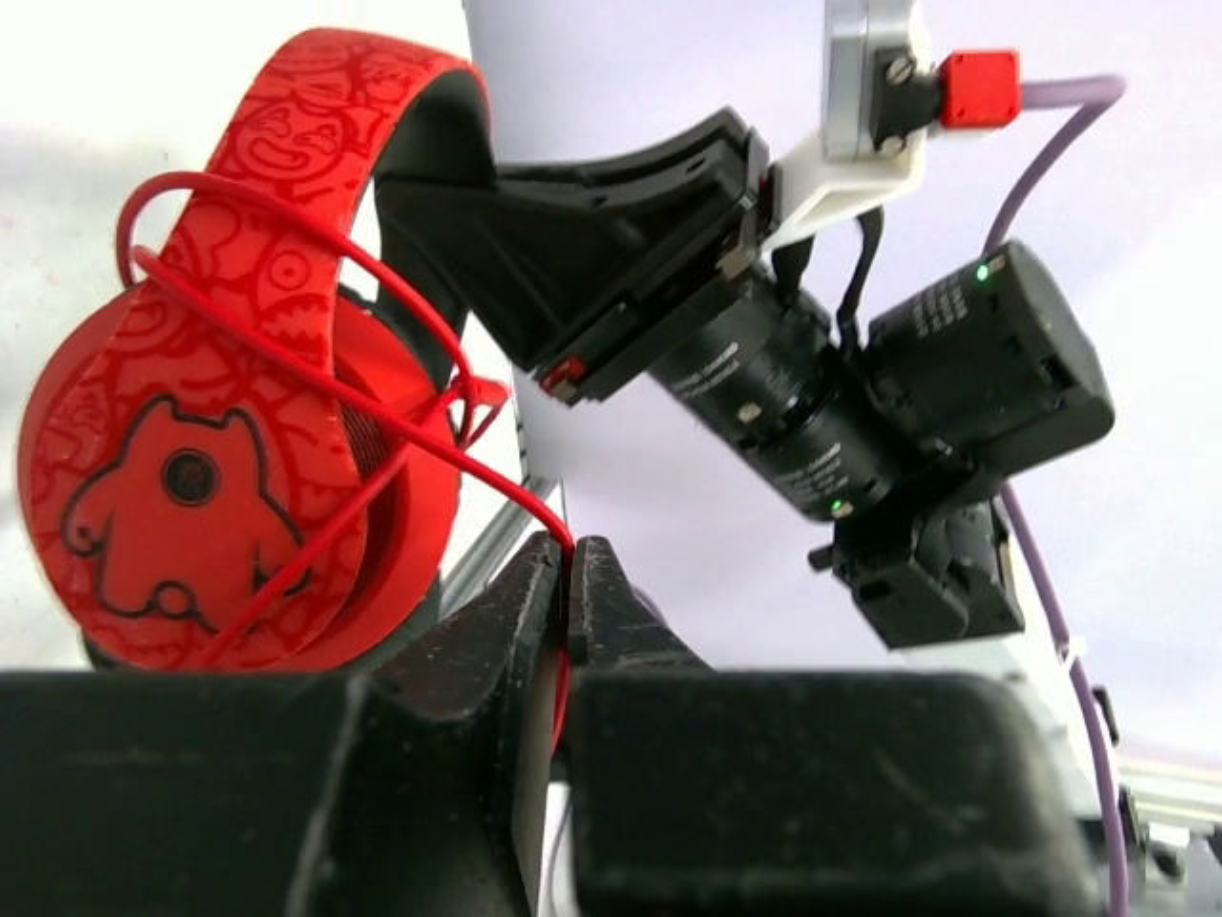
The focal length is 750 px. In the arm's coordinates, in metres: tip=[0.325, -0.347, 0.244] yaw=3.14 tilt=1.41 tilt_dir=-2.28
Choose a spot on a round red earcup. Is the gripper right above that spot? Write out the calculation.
Round red earcup: at (191, 478)
Spot straight below the gripper: left of the image
Gap right in the image ≈ -0.028 m (as if seen from straight overhead; perspective puts the point's pixel right of the landing spot)
Gap up in the image ≈ 0.015 m
Image right, in the arm's axes = (cos(yaw), sin(yaw)) = (cos(3.14), sin(3.14)) = (-1.000, 0.002)
Image up, in the arm's axes = (-sin(yaw), cos(yaw)) = (-0.002, -1.000)
Move = gap right · image right + gap up · image up = -0.028 · (-1.000, 0.002) + 0.015 · (-0.002, -1.000) = (0.028, -0.015) m
Goal = tip + move = (0.325, -0.347) + (0.028, -0.015) = (0.353, -0.362) m
Length of the move = √(0.028² + (-0.015)²) = 0.032 m
Lined up (within 0.02 m)? 0.032 ≥ 0.02, so no
